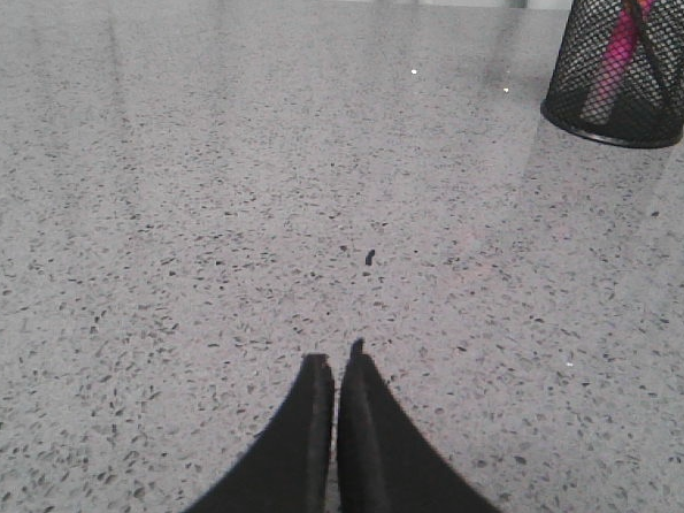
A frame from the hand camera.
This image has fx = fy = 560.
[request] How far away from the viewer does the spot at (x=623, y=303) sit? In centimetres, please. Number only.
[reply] 20.7
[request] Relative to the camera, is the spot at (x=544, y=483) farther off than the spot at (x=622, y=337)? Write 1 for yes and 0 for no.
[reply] 0
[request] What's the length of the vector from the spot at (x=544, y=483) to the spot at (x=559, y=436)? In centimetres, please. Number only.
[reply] 1.6
